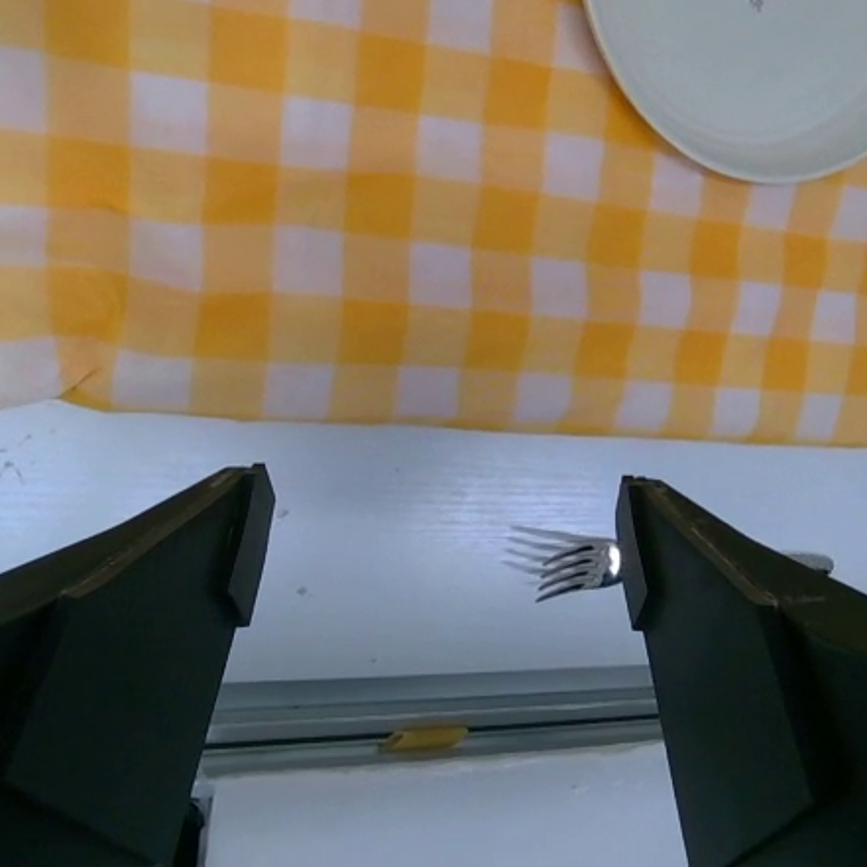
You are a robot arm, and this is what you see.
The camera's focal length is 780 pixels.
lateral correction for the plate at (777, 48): Right
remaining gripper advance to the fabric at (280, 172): 17 cm
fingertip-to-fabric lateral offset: Left: 7 cm
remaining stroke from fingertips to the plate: 25 cm
